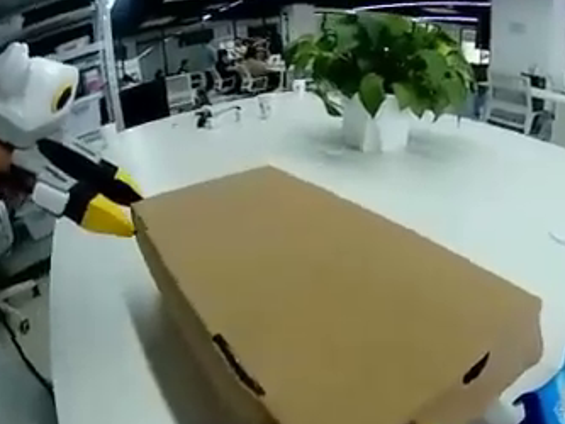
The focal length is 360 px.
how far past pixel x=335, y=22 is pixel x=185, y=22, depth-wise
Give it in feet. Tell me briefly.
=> Pixel x=185, y=22 is 18 feet farther back.
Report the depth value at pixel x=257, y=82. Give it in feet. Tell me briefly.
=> Approximately 19 feet.
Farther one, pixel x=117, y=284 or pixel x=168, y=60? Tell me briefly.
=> Pixel x=168, y=60, by depth.
